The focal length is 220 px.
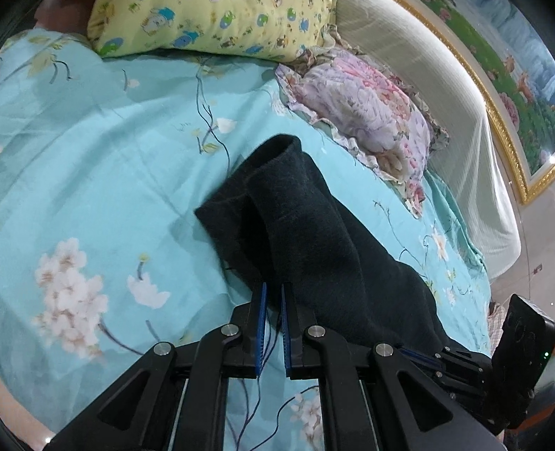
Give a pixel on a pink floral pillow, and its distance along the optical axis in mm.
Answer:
(364, 109), 372 mm

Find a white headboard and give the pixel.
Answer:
(439,80)

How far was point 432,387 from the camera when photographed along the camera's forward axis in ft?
0.140

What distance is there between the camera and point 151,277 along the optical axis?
116 mm

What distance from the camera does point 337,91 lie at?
14.09 inches

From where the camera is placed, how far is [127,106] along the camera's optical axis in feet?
0.447

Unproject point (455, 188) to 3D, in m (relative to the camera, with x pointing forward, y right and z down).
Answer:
(0.537, 0.583, -0.127)

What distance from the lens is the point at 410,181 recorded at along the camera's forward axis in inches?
17.56

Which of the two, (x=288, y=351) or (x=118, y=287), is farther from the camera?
(x=118, y=287)

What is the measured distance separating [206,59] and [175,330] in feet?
1.173

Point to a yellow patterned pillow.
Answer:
[215,23]

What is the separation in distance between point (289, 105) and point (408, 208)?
1.098ft

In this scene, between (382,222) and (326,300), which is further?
(382,222)

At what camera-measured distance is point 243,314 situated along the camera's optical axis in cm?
9.2

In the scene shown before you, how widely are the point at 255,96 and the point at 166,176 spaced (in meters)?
0.194

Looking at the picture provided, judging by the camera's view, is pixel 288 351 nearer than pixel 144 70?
Yes

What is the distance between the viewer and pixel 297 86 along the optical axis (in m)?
0.359

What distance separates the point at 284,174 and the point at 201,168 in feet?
0.280

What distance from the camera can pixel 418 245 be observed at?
0.387 meters

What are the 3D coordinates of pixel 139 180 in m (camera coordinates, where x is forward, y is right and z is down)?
(0.136, -0.101, -0.034)
